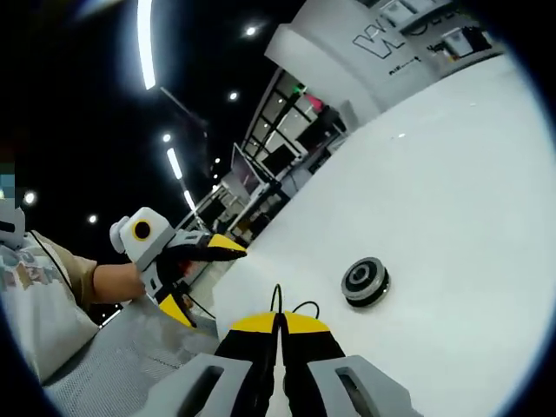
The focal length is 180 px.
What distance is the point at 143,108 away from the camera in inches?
57.25

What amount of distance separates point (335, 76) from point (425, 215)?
6.972 ft

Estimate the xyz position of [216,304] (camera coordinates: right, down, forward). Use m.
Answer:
(-0.162, 0.214, 0.411)

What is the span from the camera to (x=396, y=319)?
0.318ft

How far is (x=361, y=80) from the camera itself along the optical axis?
134.2 cm

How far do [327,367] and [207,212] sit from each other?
3457 millimetres

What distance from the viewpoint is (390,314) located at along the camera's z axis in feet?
0.34

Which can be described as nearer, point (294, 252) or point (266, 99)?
point (294, 252)

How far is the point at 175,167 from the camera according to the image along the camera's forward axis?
256.4cm

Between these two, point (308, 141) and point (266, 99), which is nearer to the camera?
point (308, 141)

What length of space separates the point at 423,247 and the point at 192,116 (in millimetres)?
731

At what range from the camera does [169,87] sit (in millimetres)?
1548

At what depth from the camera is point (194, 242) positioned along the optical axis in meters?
0.20

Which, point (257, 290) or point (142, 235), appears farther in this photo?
point (257, 290)

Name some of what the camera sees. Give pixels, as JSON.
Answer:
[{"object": "thin black pinched ring", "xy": [278, 296]}]

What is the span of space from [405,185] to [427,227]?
3.92 inches

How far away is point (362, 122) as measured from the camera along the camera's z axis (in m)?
1.70

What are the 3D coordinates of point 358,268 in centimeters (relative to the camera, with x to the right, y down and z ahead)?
(6.6, 4.2, 14.3)
